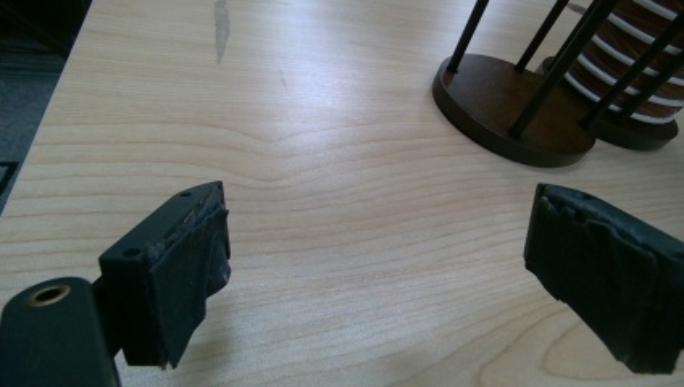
From where the picture was taken, the spot at (162, 286) is about 6.4 cm away.
The z-distance from the camera to the spot at (160, 310) is 6.4 cm.
Looking through the camera, the spot at (491, 205) is about 17.2 cm away.
Between the spot at (376, 352) and the spot at (55, 47), the one that lies farther from the camera is the spot at (55, 47).
The camera sees the spot at (44, 202) at a depth of 12.2 cm.
The spot at (307, 28) lies at roughly 25.4 cm from the camera.
The spot at (307, 28) and the spot at (55, 47) sit about 123.1 cm from each other.
